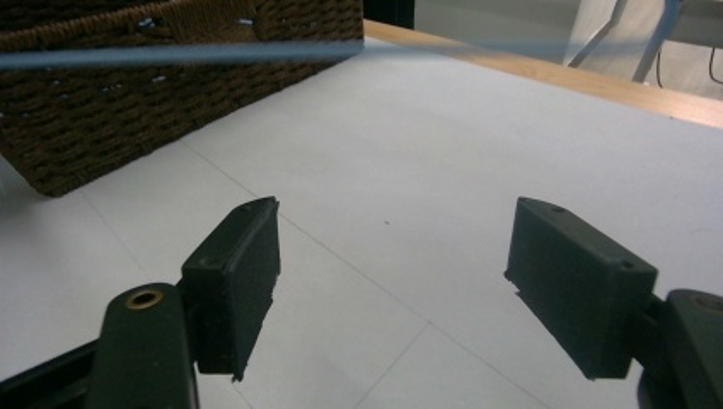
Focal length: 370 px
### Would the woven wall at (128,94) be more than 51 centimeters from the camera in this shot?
No

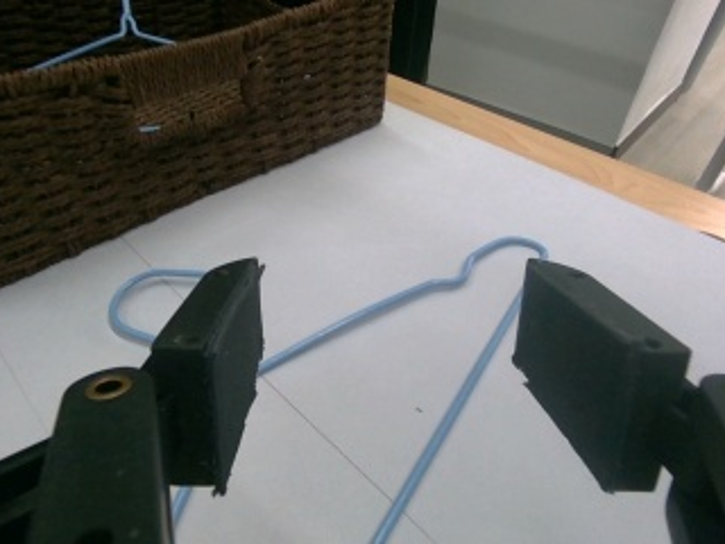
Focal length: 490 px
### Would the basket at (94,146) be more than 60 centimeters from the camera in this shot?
No

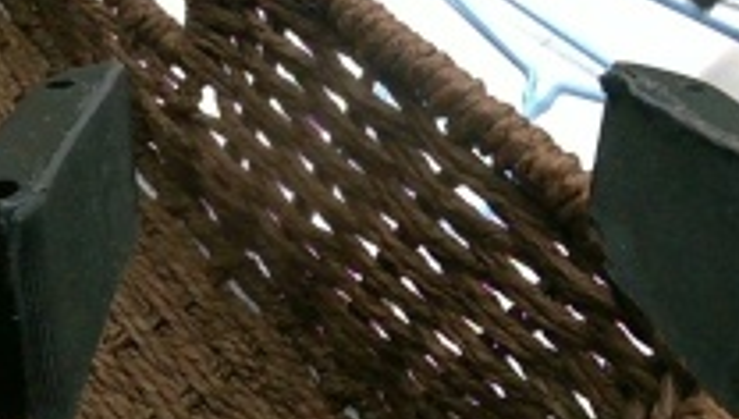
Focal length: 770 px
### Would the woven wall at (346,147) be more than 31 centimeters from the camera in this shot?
No

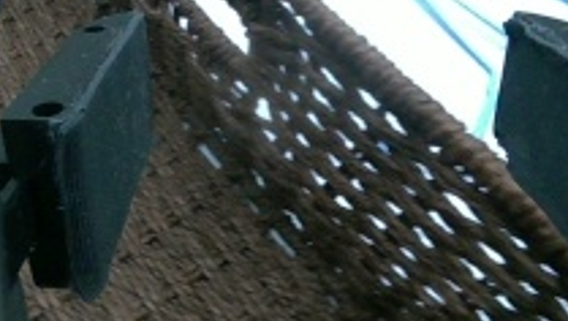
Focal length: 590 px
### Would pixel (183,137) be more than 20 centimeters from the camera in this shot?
Yes

